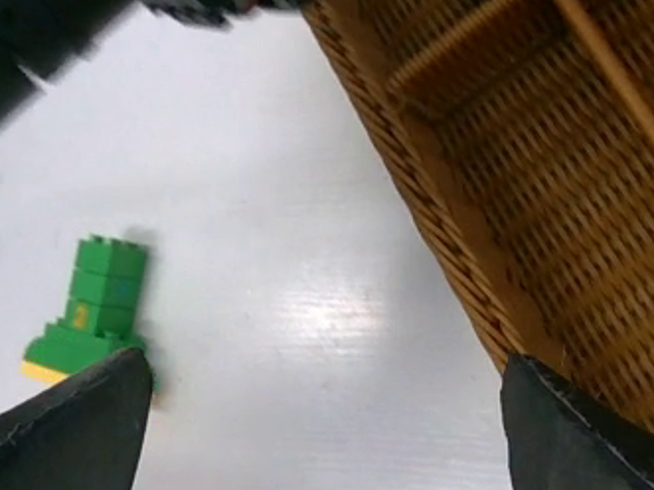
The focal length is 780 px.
Turning the camera which way, right or left, would fail to move the green lego at (93, 328) toward the centre of the frame? Answer: right
To extend this photo's scene beyond the green lego at (93, 328), continuing away from the gripper, should I add canvas on the right or left edge? Answer: left
